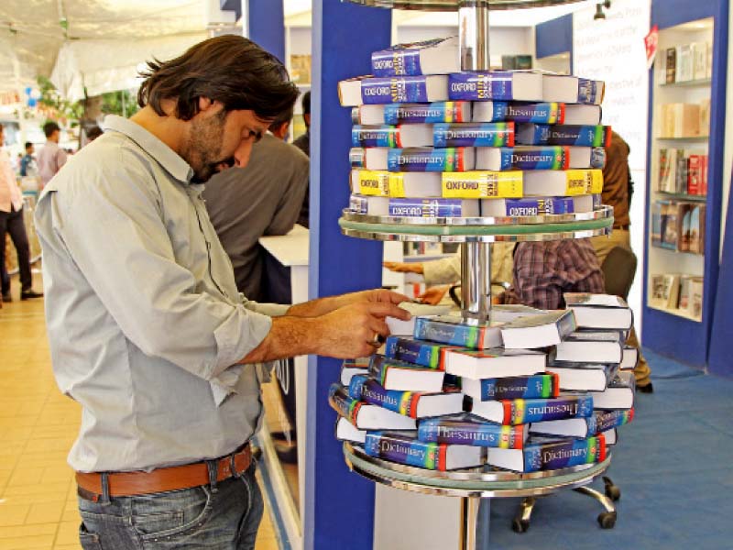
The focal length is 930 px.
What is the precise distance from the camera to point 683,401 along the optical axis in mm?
5957

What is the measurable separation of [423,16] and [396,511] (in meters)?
7.18

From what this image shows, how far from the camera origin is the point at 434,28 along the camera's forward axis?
33.2 feet

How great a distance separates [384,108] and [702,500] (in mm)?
3217

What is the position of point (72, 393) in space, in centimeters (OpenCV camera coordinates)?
(-59, 24, 188)

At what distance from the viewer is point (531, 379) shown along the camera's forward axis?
5.92ft

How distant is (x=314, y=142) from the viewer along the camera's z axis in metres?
2.84

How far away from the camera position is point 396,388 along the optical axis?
6.08 feet

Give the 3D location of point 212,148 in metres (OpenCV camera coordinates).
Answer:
(-0.32, -0.27, 1.95)

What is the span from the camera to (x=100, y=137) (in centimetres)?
187

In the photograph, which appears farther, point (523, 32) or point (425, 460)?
point (523, 32)

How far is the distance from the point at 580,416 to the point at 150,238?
0.90 m

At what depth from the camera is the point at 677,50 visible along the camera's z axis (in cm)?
705

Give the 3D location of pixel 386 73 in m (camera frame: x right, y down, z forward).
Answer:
(0.04, -0.41, 1.89)

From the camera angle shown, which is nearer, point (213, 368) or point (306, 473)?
point (213, 368)

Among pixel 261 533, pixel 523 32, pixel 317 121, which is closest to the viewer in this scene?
pixel 317 121

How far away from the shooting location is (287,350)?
1830mm

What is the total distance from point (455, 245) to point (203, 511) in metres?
4.80

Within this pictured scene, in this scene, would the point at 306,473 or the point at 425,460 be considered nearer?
the point at 425,460

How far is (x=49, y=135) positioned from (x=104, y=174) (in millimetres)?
11914

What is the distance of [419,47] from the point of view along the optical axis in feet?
6.17

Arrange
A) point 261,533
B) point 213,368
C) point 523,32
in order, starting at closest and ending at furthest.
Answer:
point 213,368, point 261,533, point 523,32

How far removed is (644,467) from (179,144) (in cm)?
361
